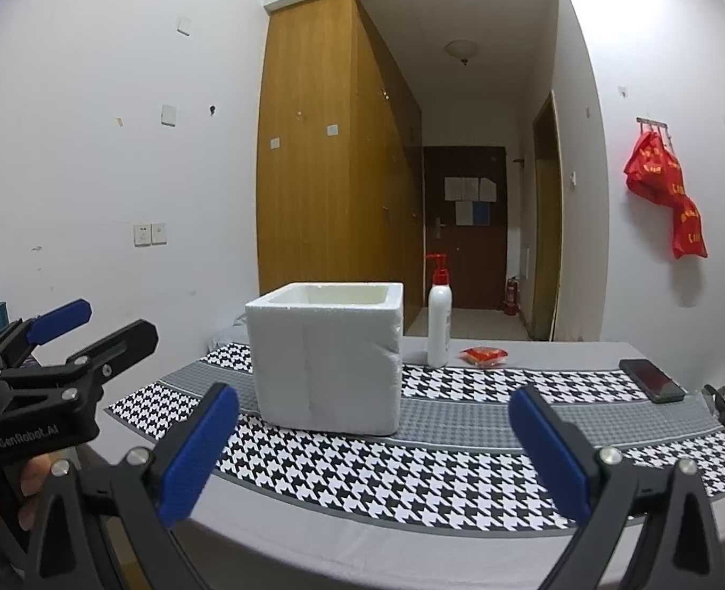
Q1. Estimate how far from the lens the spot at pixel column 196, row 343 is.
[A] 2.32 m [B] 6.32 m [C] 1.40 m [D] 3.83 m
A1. C

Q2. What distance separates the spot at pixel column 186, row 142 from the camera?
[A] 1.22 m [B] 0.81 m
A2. A

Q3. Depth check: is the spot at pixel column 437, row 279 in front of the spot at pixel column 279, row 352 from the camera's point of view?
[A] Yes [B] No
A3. B

